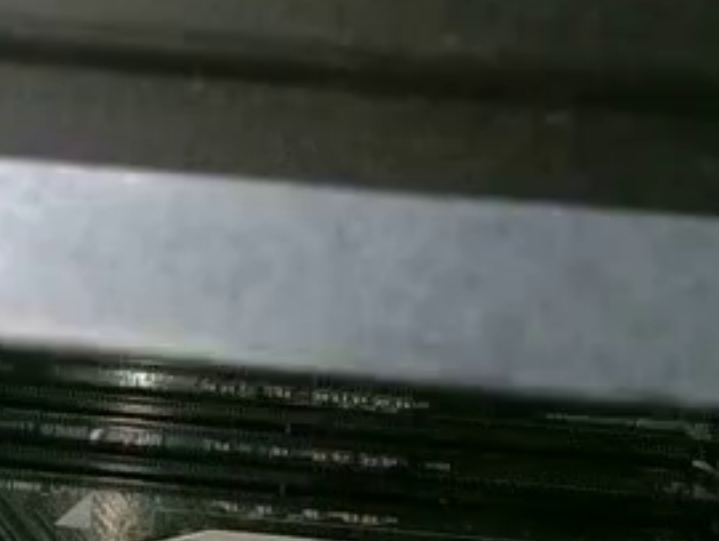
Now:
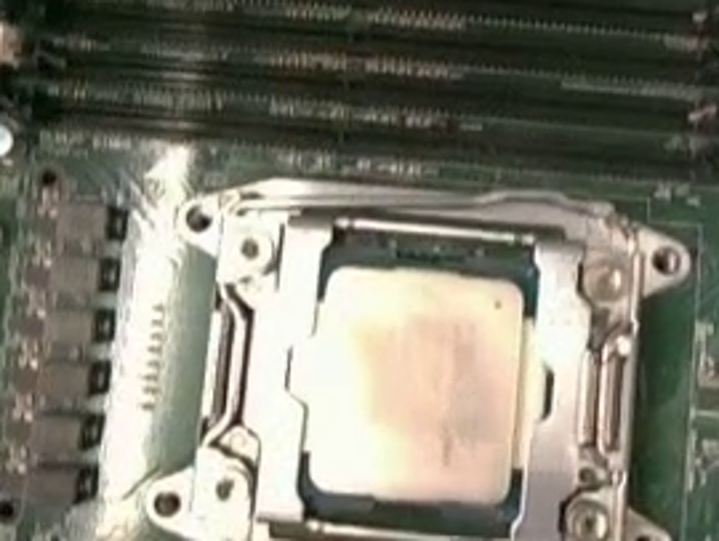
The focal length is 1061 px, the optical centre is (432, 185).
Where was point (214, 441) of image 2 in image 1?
out of view
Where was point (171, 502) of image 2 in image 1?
out of view
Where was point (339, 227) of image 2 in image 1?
out of view
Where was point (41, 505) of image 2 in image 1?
out of view
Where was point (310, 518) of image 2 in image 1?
out of view
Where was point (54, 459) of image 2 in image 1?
out of view
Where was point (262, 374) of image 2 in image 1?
out of view
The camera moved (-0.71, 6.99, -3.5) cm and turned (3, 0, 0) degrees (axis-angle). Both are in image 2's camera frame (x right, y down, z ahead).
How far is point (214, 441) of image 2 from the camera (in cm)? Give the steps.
Match in image 1: out of view, so can't triangulate
Depth by eye ≈ 20.4 cm
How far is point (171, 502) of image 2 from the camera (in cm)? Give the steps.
Match in image 1: out of view, so can't triangulate
Depth by eye ≈ 20.7 cm
